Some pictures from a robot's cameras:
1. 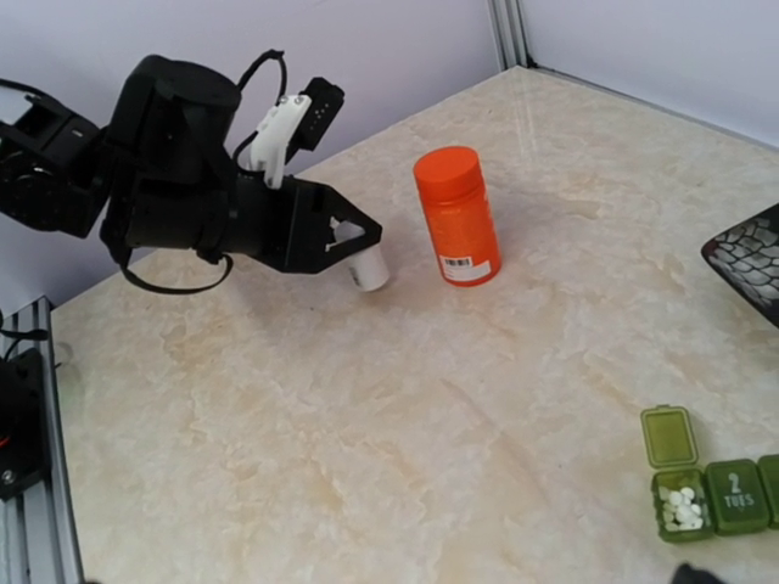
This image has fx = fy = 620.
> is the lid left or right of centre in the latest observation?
right
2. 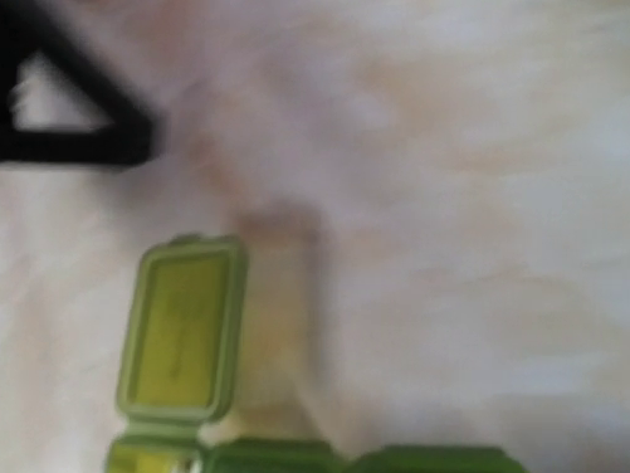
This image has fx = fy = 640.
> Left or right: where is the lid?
left
